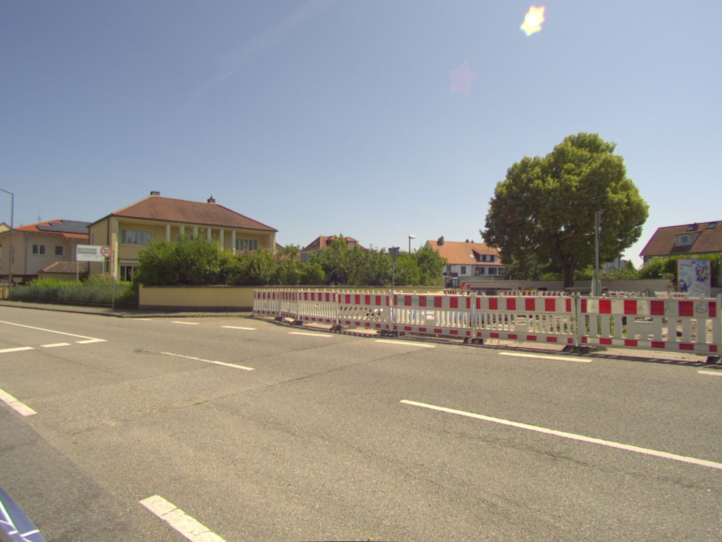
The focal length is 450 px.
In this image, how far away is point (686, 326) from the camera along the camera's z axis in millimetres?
13126

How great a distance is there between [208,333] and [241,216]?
3561cm

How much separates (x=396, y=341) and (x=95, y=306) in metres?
21.7

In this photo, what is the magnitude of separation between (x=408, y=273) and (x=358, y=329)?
36.4 feet

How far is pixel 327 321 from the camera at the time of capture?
13202 millimetres

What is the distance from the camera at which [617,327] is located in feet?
33.9

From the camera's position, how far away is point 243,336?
11.4 m

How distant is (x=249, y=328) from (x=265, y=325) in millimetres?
1065

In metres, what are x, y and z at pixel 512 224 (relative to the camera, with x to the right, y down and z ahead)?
(12.66, -3.74, 37.88)

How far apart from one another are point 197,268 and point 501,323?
43.1 ft

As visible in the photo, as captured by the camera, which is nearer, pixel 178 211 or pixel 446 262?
pixel 446 262

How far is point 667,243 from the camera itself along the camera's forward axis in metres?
61.9

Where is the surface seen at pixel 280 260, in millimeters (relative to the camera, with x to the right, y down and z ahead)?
(-3956, -479, 21777)

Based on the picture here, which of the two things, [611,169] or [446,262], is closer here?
[446,262]

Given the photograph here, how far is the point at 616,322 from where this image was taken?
12782 mm

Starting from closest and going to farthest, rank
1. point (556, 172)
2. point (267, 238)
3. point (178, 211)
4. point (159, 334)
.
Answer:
point (159, 334), point (556, 172), point (178, 211), point (267, 238)

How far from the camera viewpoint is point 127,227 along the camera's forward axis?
38.3 m

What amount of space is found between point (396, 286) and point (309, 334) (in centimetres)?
1156

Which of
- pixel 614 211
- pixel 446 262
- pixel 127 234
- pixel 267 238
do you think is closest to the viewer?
pixel 446 262

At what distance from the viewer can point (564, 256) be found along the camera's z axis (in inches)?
1402

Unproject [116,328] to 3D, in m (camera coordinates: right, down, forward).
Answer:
(-7.59, 1.73, 13.76)

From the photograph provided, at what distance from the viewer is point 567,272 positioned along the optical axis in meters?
35.1

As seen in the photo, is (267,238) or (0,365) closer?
(0,365)
